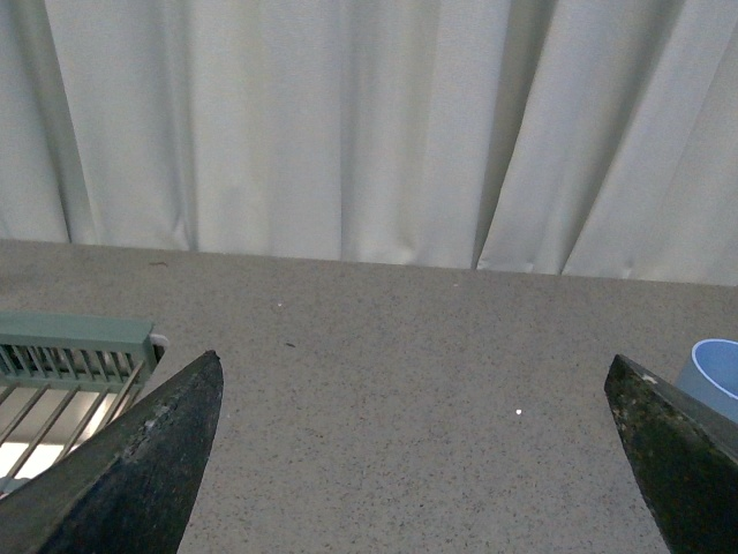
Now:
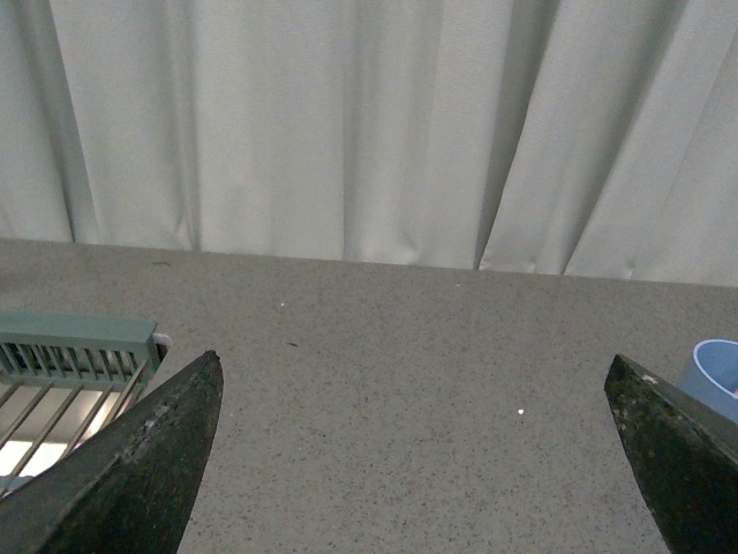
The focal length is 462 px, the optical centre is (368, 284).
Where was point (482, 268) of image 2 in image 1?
[480, 267]
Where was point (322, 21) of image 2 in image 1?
[318, 20]
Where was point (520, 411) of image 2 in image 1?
[518, 411]
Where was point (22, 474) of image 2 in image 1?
[18, 477]
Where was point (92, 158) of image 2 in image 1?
[88, 158]
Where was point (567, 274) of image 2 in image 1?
[565, 273]
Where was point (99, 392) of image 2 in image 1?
[96, 393]
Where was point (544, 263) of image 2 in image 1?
[542, 263]
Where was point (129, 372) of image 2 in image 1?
[126, 373]
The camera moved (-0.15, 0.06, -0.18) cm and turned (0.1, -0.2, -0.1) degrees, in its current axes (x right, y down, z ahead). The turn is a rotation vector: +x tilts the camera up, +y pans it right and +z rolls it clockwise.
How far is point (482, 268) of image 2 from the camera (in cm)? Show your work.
Match in image 1: (480, 267)
Lens distortion: small
With the camera's turn undone = (480, 267) rotated by (-0.1, 0.2, 0.1) degrees = (482, 268)
Parallax in x = 482 - 482 = 0 px, too small to triangulate
Depth ≈ 67.0 cm
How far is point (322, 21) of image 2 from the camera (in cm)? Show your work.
Match in image 1: (318, 20)
Lens distortion: small
With the camera's turn undone = (318, 20) rotated by (-0.1, 0.2, 0.1) degrees = (320, 21)
Parallax in x = 320 - 322 = -2 px, too small to triangulate
Depth ≈ 49.5 cm
